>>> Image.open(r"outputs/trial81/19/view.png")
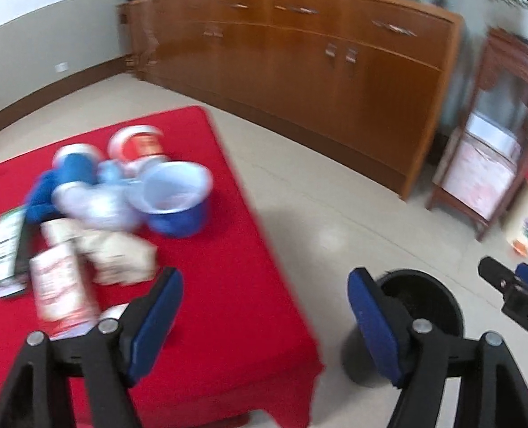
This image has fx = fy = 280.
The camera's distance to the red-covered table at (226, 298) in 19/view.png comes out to 24.7 cm.
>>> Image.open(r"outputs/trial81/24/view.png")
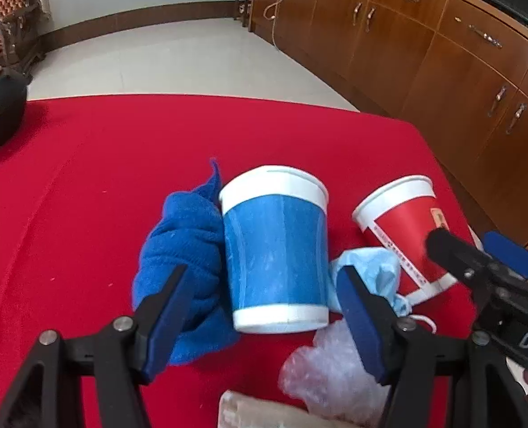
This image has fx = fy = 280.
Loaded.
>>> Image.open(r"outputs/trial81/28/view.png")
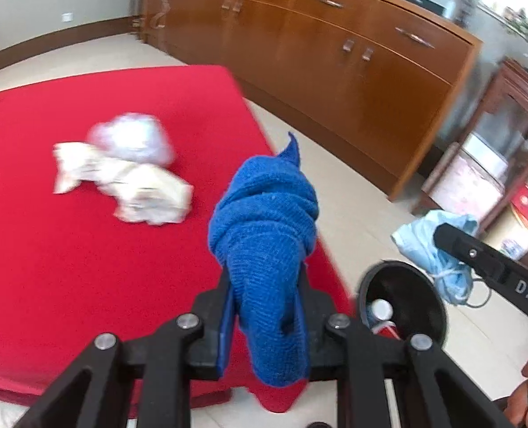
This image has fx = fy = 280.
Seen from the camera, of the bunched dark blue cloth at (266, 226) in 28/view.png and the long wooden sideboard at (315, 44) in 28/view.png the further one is the long wooden sideboard.
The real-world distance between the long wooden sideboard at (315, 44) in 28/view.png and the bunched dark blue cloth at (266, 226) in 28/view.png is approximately 115.3 cm.
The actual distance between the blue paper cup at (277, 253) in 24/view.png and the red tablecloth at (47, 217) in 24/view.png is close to 21.1 cm.
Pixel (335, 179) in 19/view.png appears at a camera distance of 112.0 cm.
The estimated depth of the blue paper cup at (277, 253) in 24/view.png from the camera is 13.8 cm.
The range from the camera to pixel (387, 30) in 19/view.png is 70.4 cm.
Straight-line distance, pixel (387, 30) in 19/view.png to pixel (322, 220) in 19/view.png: 72.5 cm.
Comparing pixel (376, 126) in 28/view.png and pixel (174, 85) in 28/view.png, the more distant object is pixel (376, 126) in 28/view.png.
